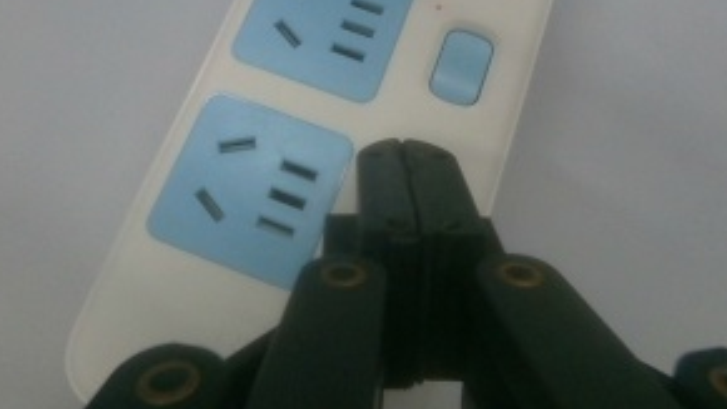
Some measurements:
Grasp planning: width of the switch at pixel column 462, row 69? approximately 11 millimeters
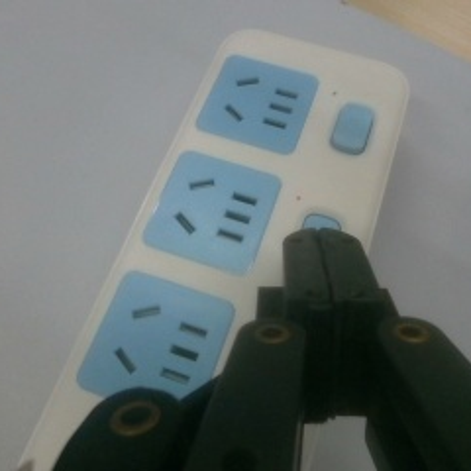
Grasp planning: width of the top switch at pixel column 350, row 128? approximately 12 millimeters
